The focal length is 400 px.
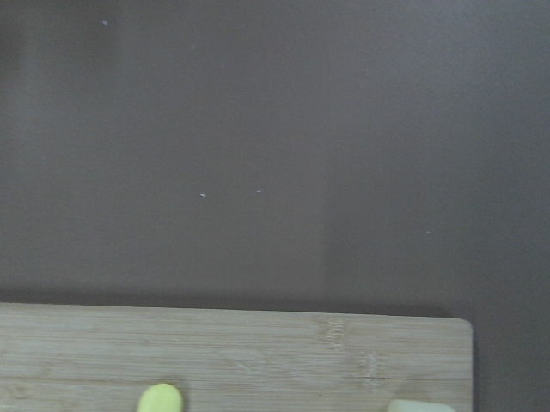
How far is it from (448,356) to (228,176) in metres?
0.173

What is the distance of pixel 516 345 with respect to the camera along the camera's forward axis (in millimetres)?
258

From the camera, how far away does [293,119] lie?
0.266 m

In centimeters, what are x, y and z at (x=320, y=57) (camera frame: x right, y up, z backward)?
(3.1, 10.3, -27.3)

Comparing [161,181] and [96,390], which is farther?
[161,181]

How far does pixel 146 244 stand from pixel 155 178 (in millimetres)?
41

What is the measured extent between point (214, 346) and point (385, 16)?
247mm

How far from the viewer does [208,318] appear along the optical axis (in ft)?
0.750

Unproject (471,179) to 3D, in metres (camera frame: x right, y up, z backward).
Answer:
(0.133, 0.019, -0.270)

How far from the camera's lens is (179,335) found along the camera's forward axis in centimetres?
22.6

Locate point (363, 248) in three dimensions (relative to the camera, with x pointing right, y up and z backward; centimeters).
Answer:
(5.7, -2.6, -25.8)

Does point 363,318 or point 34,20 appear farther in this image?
point 34,20

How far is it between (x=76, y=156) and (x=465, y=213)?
0.836 ft

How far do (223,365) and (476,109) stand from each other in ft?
0.776

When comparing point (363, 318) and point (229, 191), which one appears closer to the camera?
point (363, 318)

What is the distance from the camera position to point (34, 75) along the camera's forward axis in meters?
0.256

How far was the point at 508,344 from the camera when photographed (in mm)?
258

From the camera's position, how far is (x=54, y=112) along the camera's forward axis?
0.832 ft

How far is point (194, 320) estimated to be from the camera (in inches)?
8.97

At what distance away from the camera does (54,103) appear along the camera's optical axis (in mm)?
254

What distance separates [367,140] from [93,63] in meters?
0.187
